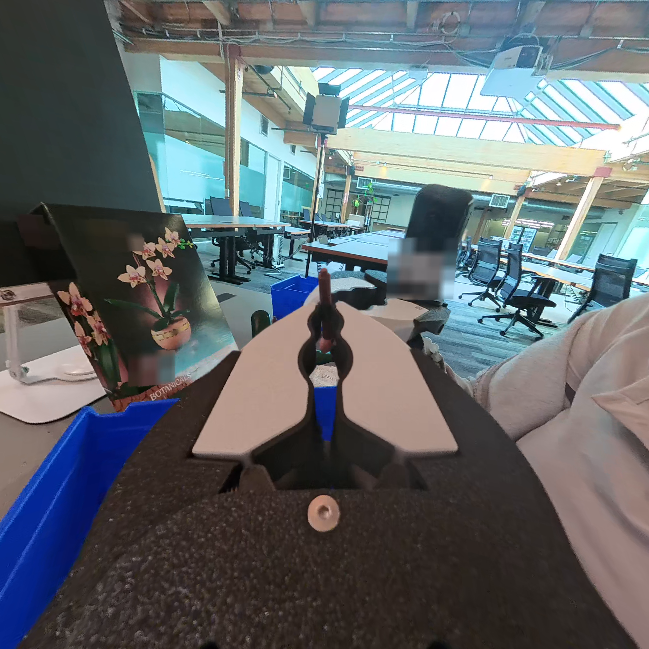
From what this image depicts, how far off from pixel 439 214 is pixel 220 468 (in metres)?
0.224

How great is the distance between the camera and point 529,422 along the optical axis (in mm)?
338

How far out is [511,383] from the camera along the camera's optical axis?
367mm

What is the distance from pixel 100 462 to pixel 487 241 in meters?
4.752

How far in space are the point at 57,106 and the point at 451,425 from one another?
56.7cm

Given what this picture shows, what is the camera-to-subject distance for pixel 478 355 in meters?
2.537

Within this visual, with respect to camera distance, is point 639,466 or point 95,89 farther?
point 95,89

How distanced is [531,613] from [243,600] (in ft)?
0.136

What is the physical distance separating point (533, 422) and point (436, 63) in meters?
4.634

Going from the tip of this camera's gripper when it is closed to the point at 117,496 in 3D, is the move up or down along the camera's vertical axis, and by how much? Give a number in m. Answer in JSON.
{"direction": "down", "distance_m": 0.044}

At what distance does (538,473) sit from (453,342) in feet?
8.816

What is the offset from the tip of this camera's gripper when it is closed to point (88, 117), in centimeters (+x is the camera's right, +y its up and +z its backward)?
(-33.7, 28.6, -24.5)

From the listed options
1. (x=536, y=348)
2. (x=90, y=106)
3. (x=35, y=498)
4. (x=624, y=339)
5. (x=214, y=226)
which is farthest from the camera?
(x=214, y=226)

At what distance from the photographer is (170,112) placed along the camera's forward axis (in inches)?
183.72

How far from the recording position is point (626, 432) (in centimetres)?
23.7

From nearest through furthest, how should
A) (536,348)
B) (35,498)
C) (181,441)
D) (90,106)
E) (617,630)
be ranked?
(617,630), (181,441), (35,498), (536,348), (90,106)

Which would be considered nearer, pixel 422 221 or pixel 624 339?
pixel 422 221

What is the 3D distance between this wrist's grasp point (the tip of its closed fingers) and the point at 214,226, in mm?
2769

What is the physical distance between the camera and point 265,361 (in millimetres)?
90

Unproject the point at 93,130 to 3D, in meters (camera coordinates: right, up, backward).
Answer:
(-0.334, 0.281, -0.394)

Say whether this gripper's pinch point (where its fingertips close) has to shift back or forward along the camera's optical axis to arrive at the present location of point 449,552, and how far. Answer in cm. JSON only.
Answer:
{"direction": "back", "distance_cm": 10.0}

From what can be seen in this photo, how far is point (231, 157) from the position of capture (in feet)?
14.261

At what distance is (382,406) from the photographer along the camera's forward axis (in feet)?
0.244

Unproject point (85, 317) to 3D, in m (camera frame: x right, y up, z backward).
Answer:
(-0.286, 0.008, -0.326)

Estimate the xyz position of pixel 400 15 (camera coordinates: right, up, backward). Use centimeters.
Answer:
(91.4, 371.1, -326.5)

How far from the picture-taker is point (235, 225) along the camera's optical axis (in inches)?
112.26

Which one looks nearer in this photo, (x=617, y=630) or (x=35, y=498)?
(x=617, y=630)
